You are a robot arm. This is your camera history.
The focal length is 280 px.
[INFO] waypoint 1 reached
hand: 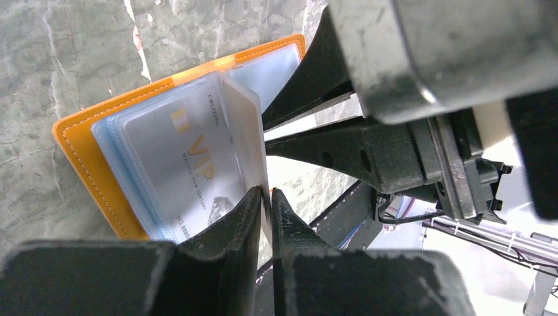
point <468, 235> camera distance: 683 millimeters
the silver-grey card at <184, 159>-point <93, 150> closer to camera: point <93, 150>
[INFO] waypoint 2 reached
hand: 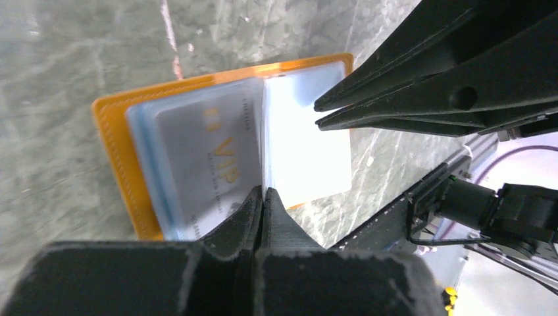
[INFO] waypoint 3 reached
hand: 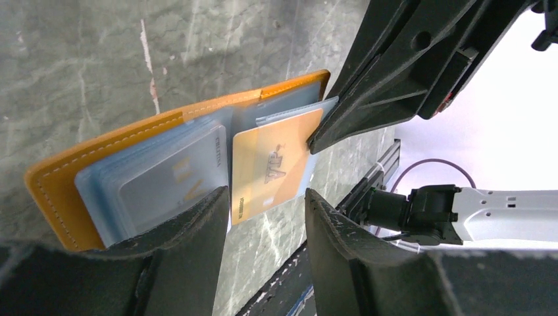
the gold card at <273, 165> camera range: 168 millimeters
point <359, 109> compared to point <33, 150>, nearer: point <33, 150>
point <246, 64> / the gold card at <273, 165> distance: 82 millimeters
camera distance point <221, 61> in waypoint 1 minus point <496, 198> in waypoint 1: -173 millimeters
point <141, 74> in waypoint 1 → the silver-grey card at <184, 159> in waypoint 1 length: 46 millimeters
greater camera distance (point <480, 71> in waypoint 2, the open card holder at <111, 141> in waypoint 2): the open card holder at <111, 141> in waypoint 2
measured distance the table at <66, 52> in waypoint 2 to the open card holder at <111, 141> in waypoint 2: 38 millimeters
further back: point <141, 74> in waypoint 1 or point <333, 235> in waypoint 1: point <333, 235> in waypoint 1
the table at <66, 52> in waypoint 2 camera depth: 108 millimeters
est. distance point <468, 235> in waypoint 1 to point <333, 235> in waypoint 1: 532 millimeters
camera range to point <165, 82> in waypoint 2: 135 millimeters
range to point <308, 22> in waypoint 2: 181 millimeters
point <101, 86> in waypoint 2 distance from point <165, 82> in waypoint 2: 27 millimeters
